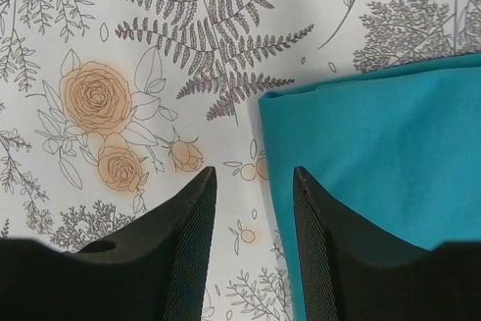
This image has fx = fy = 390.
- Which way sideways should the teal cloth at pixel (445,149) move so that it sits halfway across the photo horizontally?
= left
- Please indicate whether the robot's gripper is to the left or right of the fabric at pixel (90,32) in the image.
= right
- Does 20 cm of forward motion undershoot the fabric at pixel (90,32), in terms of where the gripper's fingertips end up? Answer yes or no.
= No
